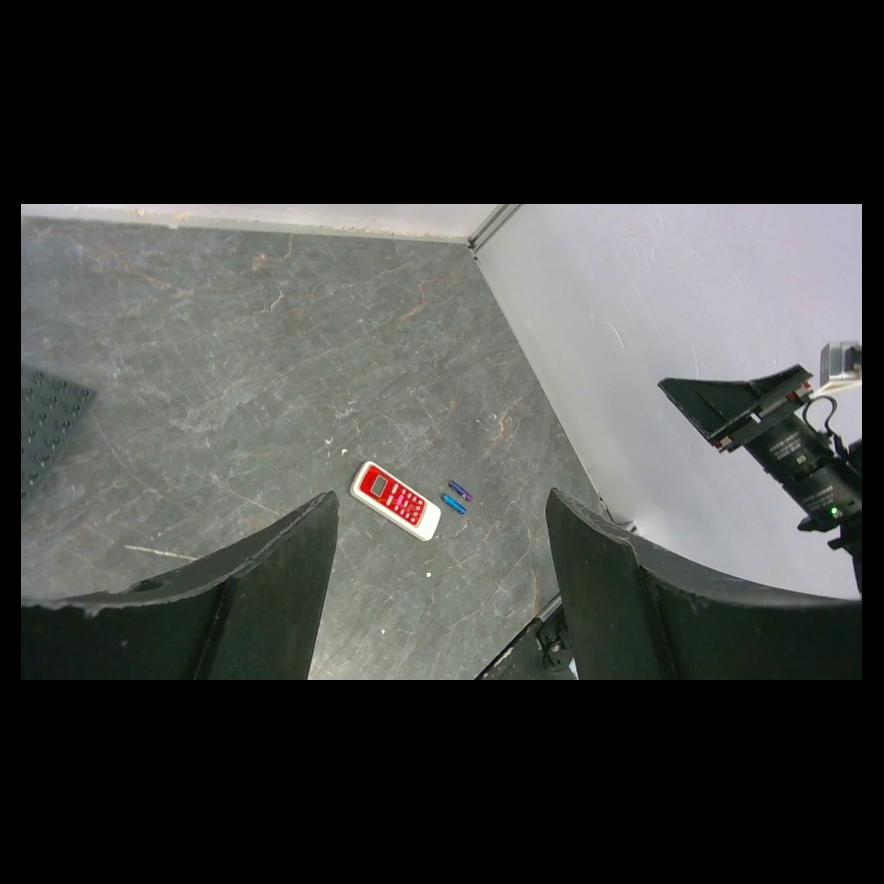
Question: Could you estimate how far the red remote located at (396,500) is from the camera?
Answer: 577 mm

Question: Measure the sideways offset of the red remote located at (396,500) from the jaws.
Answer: left 67 mm

